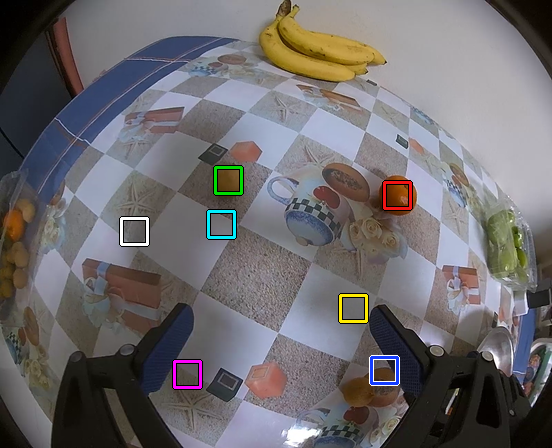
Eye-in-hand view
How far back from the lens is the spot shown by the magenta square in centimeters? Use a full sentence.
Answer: The image puts the spot shown by the magenta square at a depth of 12.8 cm.
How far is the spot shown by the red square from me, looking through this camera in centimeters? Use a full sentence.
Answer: The image puts the spot shown by the red square at a depth of 17.0 cm.
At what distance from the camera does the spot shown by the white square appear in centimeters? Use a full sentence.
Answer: The image puts the spot shown by the white square at a depth of 15.5 cm.
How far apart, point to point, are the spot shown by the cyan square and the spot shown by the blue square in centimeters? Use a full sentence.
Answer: The Euclidean distance from the spot shown by the cyan square to the spot shown by the blue square measures 19.4 cm.
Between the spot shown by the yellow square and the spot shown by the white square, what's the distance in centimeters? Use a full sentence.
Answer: The direct distance between the spot shown by the yellow square and the spot shown by the white square works out to 20.0 cm.
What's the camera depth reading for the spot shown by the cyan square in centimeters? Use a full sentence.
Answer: The distance from the camera to the spot shown by the cyan square comes out to 16.9 cm.
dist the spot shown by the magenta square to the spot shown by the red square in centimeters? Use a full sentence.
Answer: The vector from the spot shown by the magenta square to the spot shown by the red square has a length of 23.4 cm.
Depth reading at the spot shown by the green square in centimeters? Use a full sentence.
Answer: Relative to the camera, the spot shown by the green square sits at a depth of 15.9 cm.
